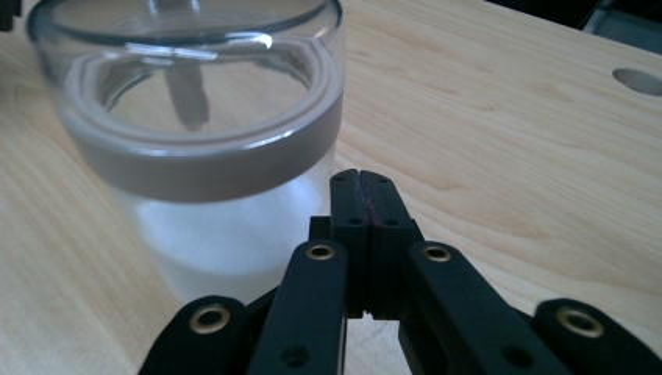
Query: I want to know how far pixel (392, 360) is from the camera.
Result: 135 millimetres
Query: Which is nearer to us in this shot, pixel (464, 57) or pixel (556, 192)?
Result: pixel (556, 192)
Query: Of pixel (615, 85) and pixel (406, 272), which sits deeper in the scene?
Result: pixel (615, 85)
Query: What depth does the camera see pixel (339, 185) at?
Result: 102 millimetres
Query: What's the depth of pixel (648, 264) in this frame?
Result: 176 millimetres
